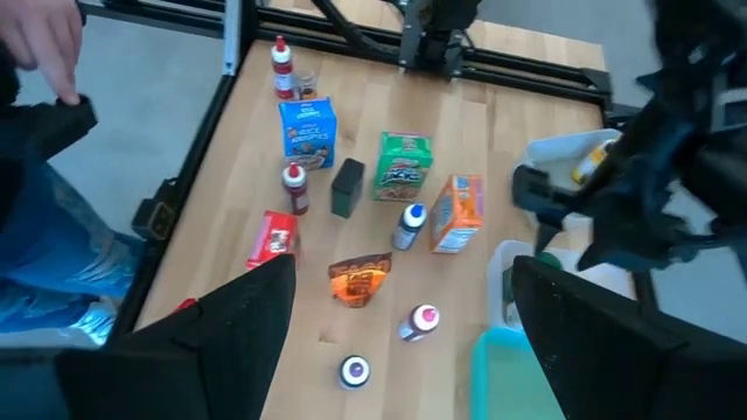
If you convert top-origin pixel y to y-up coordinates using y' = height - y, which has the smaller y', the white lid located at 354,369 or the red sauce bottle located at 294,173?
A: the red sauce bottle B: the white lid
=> B: the white lid
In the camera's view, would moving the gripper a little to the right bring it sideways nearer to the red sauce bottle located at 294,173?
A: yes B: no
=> B: no
